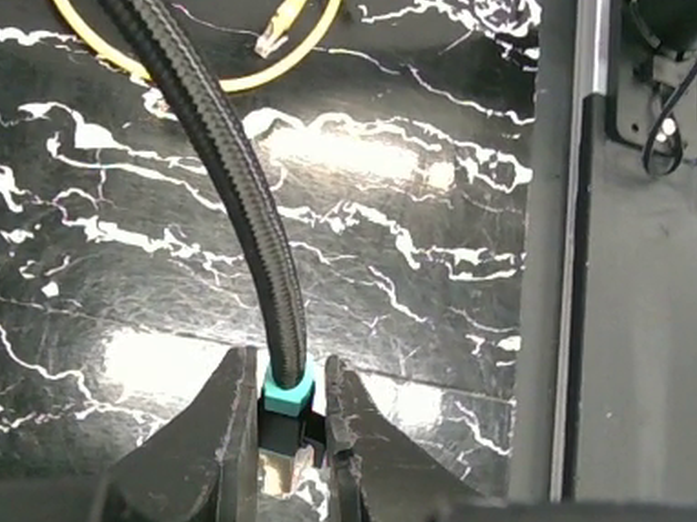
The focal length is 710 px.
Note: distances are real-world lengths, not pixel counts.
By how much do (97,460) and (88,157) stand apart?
14.7 cm

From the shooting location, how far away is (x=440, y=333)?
40.0cm

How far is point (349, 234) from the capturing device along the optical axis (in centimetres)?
39.3

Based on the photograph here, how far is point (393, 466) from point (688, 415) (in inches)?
16.51

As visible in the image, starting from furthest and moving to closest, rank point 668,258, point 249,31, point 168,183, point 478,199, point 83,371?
point 668,258 → point 478,199 → point 249,31 → point 168,183 → point 83,371

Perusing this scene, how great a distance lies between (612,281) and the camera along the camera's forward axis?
0.450 metres

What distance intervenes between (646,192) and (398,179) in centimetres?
17.7

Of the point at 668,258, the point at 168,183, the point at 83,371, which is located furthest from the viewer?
the point at 668,258

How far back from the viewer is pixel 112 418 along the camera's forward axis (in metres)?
0.326

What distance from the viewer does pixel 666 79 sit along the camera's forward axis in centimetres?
48.6

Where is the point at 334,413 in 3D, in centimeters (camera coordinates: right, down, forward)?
(-0.2, 2.5, 11.4)

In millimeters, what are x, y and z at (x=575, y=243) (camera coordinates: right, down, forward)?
(142, -10, 455)

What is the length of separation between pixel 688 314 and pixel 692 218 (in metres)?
0.066

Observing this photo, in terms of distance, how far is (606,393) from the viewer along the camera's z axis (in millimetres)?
430

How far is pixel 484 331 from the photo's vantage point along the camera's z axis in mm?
411

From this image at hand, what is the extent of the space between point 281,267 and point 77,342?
25.5cm

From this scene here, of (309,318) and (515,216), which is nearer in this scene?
(309,318)

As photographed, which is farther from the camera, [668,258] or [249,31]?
[668,258]

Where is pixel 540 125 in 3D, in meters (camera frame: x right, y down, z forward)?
(0.122, -0.087, 0.466)

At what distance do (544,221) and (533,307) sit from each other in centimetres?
5.7

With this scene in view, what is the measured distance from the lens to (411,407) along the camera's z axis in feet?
1.259

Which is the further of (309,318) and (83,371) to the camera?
(309,318)

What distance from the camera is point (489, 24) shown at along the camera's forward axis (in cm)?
46.1
